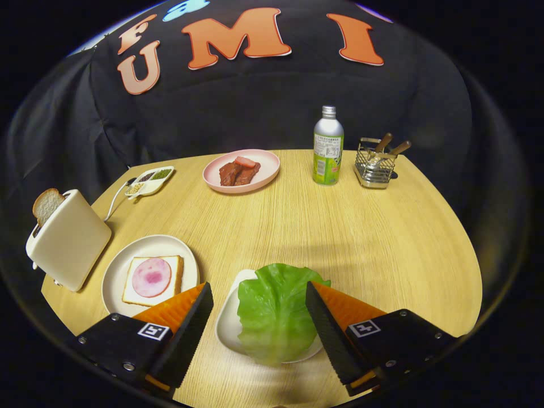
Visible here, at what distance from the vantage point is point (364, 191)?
388 millimetres

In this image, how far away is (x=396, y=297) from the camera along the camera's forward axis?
0.19 meters

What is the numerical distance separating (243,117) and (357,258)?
0.61 meters

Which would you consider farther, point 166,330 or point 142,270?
point 142,270

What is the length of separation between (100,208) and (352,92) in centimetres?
98.4

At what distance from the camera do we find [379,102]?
46.6 centimetres

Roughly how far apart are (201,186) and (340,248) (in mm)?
373

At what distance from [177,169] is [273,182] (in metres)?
0.36

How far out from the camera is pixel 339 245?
28.2 cm

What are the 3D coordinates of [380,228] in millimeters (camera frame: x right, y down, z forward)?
(202, 50, 300)

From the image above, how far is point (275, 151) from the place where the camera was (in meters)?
0.58

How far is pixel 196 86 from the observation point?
1.687ft

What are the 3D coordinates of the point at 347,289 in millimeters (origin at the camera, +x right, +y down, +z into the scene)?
(107, 133, 218)

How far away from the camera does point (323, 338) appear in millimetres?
81

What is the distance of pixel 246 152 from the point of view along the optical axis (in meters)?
0.54

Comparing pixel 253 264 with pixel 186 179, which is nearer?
pixel 253 264

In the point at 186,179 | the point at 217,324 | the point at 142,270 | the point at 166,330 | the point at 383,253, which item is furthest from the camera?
the point at 186,179

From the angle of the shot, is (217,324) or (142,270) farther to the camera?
(142,270)

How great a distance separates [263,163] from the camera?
0.50 meters

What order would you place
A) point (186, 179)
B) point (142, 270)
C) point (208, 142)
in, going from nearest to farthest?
point (142, 270), point (186, 179), point (208, 142)

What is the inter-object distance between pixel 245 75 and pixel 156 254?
0.64m

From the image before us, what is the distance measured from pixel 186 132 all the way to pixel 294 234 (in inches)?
26.63

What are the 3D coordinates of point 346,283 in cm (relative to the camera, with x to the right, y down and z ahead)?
(10.8, 12.7, 22.6)
